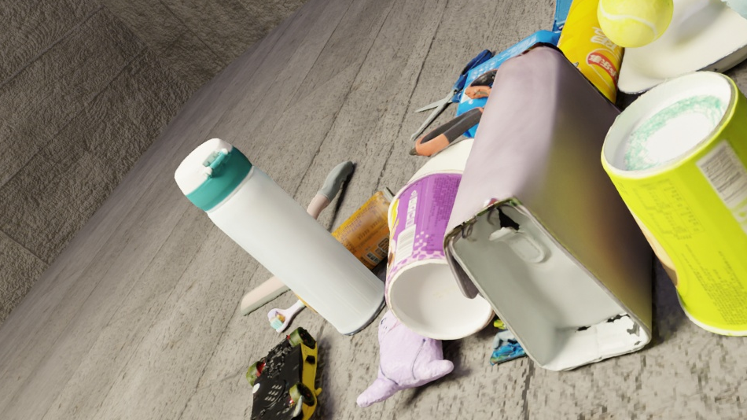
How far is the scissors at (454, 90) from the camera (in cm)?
97.5
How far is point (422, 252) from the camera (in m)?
0.519
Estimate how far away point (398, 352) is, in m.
0.570
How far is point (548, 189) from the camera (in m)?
0.453
